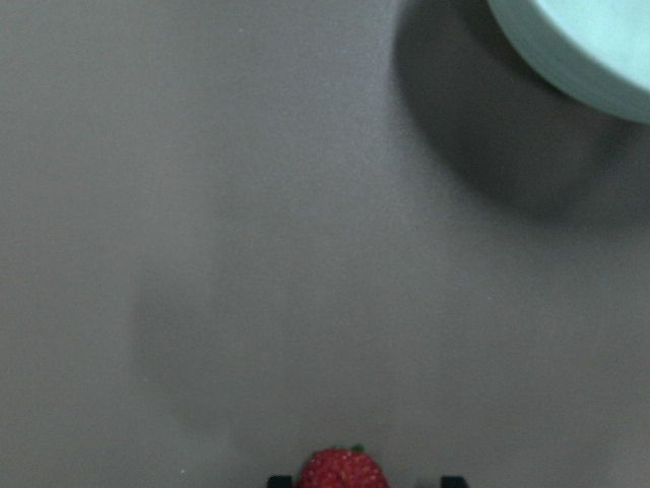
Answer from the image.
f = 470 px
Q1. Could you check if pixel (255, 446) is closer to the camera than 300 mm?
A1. Yes

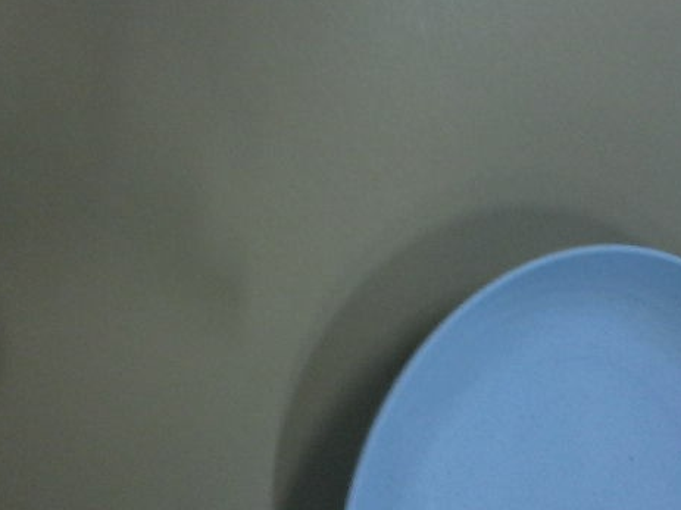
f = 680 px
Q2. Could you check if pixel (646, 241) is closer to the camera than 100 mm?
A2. No

